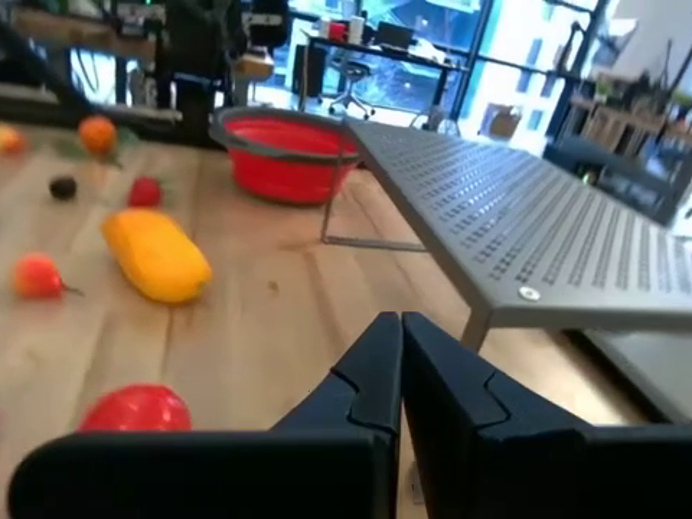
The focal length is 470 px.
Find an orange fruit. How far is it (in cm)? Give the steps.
Pixel: (97, 129)
Endpoints: (97, 116), (97, 154)
Span in the image = 154 − 116 = 38 px
Actual span ≈ 4.8 cm
Depth = focal length × actual span ÷ span in the image = 470 × 4.8 ÷ 38 = 59.4 cm
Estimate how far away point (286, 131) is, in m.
0.67
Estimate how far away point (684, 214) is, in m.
3.61
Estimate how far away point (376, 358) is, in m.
0.08
